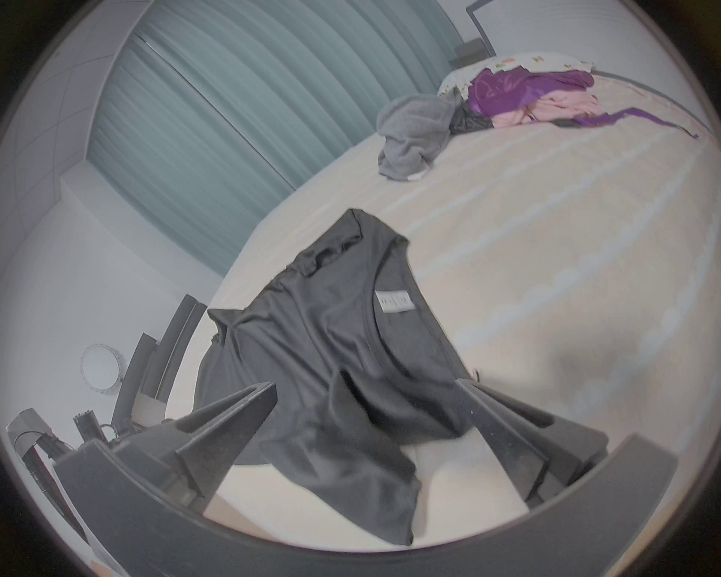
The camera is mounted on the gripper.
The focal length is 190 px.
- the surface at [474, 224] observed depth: 178 mm.
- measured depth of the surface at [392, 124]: 302 mm.
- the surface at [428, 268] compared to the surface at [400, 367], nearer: The surface at [400, 367].
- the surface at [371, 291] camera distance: 204 mm.
